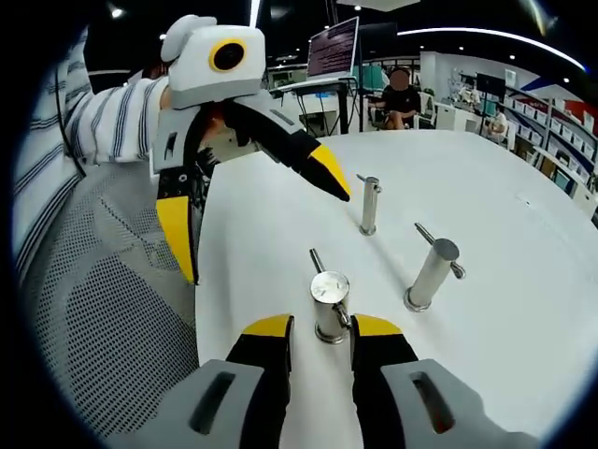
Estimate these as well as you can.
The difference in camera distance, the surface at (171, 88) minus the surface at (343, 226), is -139mm.
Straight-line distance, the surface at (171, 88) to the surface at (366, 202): 195mm.
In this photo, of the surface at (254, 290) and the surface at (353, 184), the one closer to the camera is the surface at (254, 290).
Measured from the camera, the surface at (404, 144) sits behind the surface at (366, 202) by 259mm.
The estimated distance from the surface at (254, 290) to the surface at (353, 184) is 212mm.
